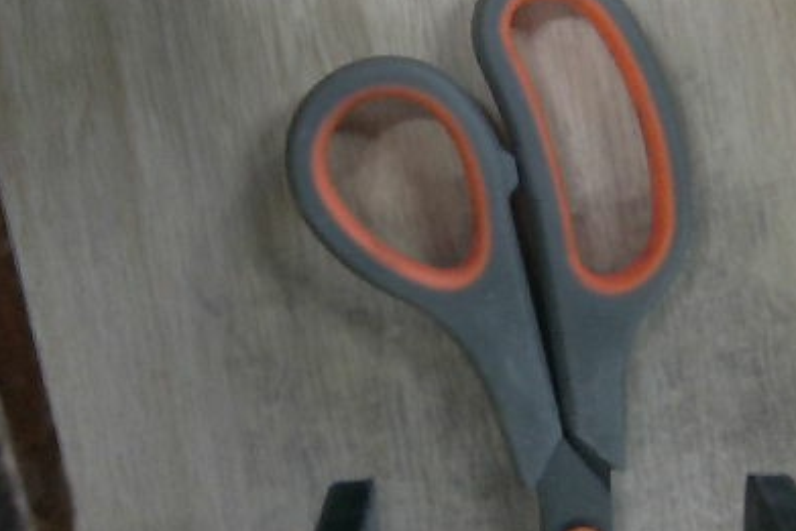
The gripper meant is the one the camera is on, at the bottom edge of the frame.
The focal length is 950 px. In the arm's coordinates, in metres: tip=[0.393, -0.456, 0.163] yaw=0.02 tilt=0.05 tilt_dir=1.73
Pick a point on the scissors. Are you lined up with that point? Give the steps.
Scissors: at (546, 334)
Spot straight below the gripper: (549, 452)
Error right in the picture ≈ 0.000 m
Error up in the picture ≈ 0.025 m
Picture right, in the arm's axes = (cos(yaw), sin(yaw)) = (cos(0.02), sin(0.02)) = (1.000, 0.020)
Picture up, in the arm's axes = (-sin(yaw), cos(yaw)) = (-0.020, 1.000)
Move = error right × picture right + error up × picture up = 0.000 × (1.000, 0.020) + 0.025 × (-0.020, 1.000) = (-0.001, 0.025) m
New position = tip + move = (0.393, -0.456) + (-0.001, 0.025) = (0.392, -0.431) m
Distance to move = √((-0.001)² + 0.025²) = 0.025 m
Lined up (within 0.02 m)? 0.025 ≥ 0.02, so no
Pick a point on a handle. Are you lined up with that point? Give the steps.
Handle: at (595, 310)
Spot straight below the gripper: (549, 452)
Error right in the picture ≈ 0.010 m
Error up in the picture ≈ 0.031 m
Picture right, in the arm's axes = (cos(yaw), sin(yaw)) = (cos(0.02), sin(0.02)) = (1.000, 0.020)
Picture up, in the arm's axes = (-sin(yaw), cos(yaw)) = (-0.020, 1.000)
Move = error right × picture right + error up × picture up = 0.010 × (1.000, 0.020) + 0.031 × (-0.020, 1.000) = (0.009, 0.031) m
New position = tip + move = (0.393, -0.456) + (0.009, 0.031) = (0.402, -0.425) m
Distance to move = √(0.009² + 0.031²) = 0.032 m
Lined up (within 0.02 m)? 0.032 ≥ 0.02, so no
